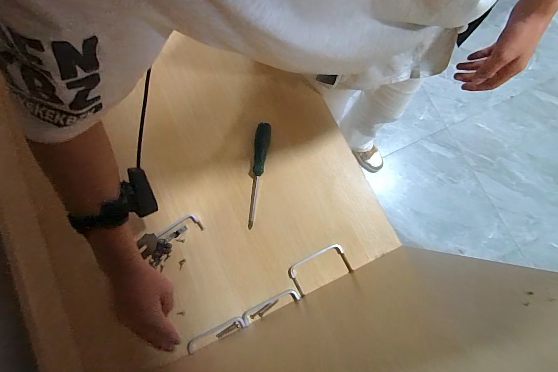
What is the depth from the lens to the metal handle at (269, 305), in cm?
49.4
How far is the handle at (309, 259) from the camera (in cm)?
50.6
